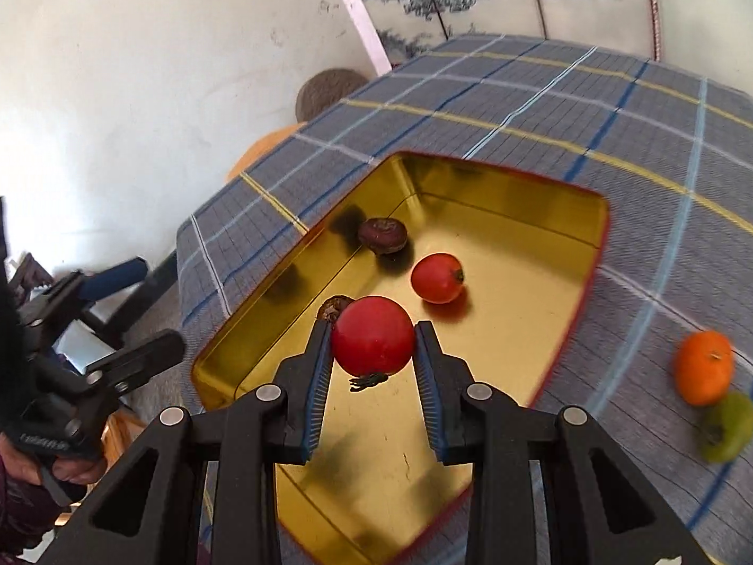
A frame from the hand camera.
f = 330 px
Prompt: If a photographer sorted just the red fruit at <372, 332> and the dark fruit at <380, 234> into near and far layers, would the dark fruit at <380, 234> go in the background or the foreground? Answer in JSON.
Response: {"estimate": "the background"}

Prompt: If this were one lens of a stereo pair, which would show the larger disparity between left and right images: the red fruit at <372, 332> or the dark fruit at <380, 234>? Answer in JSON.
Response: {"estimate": "the red fruit"}

